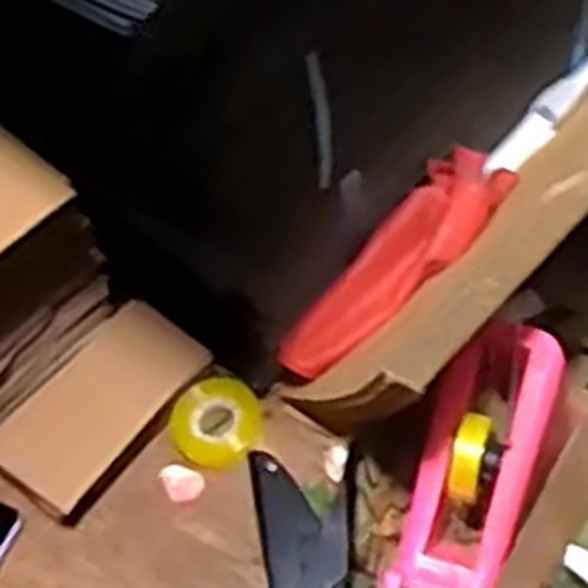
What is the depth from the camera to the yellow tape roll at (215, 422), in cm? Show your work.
Edge pixels: (167, 422), (263, 422)
Actual span across the view ≈ 6.5 cm
Apparent span = 263 − 167 = 96 px
Focal length ≈ 1140 px
Distance from the camera = focal length × actual span ÷ apparent span = 1140 × 6.5 ÷ 96 = 77.2 cm
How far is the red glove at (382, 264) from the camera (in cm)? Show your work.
Edge pixels: (486, 155), (299, 381)
Actual span across the view ≈ 20.1 cm
Apparent span = √((486 − 299)² + (381 − 155)²) = 293 px
Distance from the camera = focal length × actual span ÷ apparent span = 1140 × 20.1 ÷ 293 = 78.2 cm
